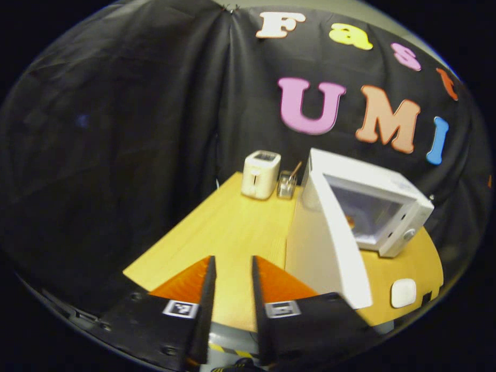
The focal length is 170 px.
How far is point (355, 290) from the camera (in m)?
0.09
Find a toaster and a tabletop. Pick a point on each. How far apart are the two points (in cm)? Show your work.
Toaster: pixel (260, 173), depth ≈ 62.7 cm
Tabletop: pixel (225, 227), depth ≈ 50.4 cm
Difference in the image plane ≈ 22.9 cm
Depth difference = 62.7 - 50.4 = 12.3 cm
Total distance = √(difference in the image plane² + depth difference²) = √(22.9² + 12.3²) = 26.0 cm
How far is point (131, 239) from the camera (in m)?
0.56
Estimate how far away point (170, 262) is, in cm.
35.0
